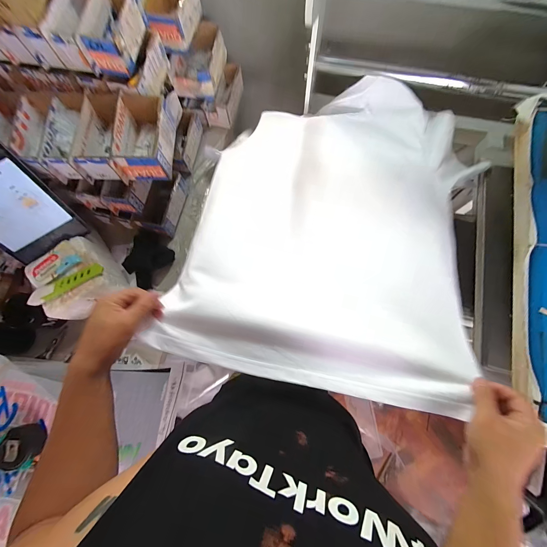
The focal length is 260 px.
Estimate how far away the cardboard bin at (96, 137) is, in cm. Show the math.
Opposite edges: (84, 95), (100, 181)
Real size ≈ 18.9 cm
Size in pixels = √((100 − 84)² + (181 − 95)²) = 87 px
Distance from the camera = focal length × real size ÷ size in pixels = 260 × 18.9 ÷ 87 = 56.5 cm
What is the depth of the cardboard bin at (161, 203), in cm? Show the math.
Opposite edges: (178, 174), (156, 232)
Real size ≈ 16.7 cm
Size in pixels = √((178 − 156)² + (232 − 174)²) = 62 px
Distance from the camera = focal length × real size ÷ size in pixels = 260 × 16.7 ÷ 62 = 70.0 cm
